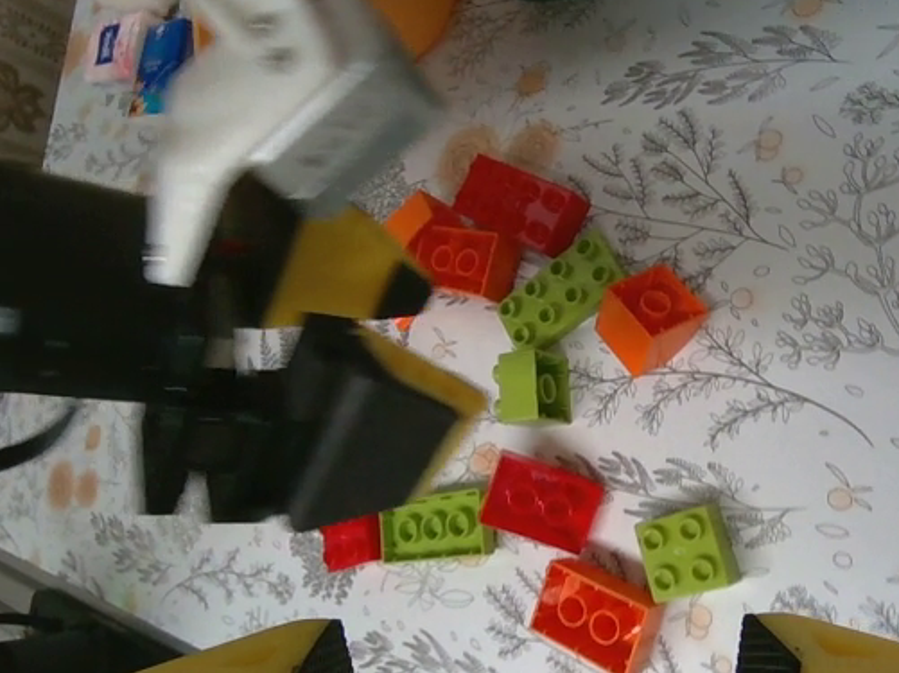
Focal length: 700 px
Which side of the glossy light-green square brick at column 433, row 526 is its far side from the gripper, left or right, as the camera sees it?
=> Left.
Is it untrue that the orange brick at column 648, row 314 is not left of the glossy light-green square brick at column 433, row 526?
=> No.
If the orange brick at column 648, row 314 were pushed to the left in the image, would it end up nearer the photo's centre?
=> Yes.
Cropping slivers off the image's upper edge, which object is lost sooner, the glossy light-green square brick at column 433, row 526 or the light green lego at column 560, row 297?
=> The light green lego.
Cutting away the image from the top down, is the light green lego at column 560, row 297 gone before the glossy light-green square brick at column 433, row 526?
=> Yes.
